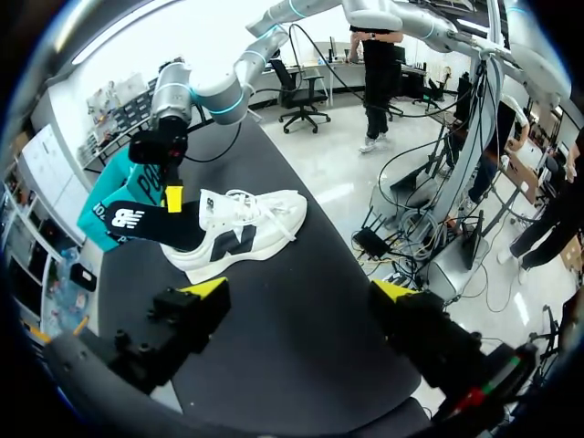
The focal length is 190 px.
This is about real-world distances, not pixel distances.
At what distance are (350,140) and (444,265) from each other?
1707 mm

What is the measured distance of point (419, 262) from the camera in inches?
34.33

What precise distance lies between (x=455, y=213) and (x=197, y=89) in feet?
3.92

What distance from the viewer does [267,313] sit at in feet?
0.94

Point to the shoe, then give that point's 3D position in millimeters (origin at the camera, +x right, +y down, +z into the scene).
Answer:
[247, 227], at (-80, 21, 315)

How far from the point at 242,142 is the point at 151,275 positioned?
20.91 inches

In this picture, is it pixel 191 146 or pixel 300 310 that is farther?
pixel 191 146

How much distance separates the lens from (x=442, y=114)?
2.603 feet

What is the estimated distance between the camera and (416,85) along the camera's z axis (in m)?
2.73

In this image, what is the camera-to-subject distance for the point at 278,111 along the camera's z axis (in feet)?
9.01

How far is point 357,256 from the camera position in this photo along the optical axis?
3.312 ft

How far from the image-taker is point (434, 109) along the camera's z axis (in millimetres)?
2827

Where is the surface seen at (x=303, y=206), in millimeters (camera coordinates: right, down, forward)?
(15, -15, 359)

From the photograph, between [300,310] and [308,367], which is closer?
[308,367]

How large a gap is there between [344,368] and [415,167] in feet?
6.35

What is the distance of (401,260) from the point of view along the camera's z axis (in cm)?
92.7

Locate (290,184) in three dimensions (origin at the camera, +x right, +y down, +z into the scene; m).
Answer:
(-0.012, -0.075, 0.474)

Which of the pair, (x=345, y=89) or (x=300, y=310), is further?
(x=345, y=89)
